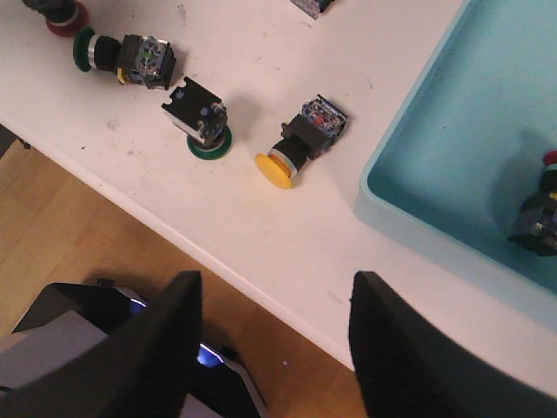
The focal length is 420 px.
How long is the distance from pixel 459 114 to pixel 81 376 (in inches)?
14.44

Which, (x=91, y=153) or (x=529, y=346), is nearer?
(x=529, y=346)

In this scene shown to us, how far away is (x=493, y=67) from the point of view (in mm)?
377

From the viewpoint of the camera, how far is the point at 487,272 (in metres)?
0.265

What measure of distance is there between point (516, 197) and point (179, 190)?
28.0 cm

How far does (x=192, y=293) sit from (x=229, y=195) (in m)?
0.264

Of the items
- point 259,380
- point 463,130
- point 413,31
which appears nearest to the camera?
point 463,130

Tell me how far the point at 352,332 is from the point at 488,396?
0.054 m

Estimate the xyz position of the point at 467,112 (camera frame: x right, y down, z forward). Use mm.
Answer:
(160, -74, 368)

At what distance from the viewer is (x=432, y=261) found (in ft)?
1.104

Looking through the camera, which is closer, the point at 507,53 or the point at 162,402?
the point at 162,402

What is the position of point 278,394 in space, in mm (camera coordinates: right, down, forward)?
(-7, 489, 1080)

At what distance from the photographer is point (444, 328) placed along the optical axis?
333 mm

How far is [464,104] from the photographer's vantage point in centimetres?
37.0

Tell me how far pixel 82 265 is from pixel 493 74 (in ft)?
3.489

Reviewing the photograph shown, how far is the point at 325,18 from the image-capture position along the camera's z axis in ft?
1.320

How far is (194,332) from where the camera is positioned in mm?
105

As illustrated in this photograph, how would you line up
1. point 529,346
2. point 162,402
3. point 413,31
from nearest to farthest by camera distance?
point 162,402 < point 529,346 < point 413,31

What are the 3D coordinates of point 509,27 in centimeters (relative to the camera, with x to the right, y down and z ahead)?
(20.5, -15.5, 38.6)

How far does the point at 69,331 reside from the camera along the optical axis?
806 millimetres

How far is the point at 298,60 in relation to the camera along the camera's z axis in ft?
1.288

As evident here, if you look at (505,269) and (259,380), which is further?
(259,380)

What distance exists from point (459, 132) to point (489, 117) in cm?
3.0
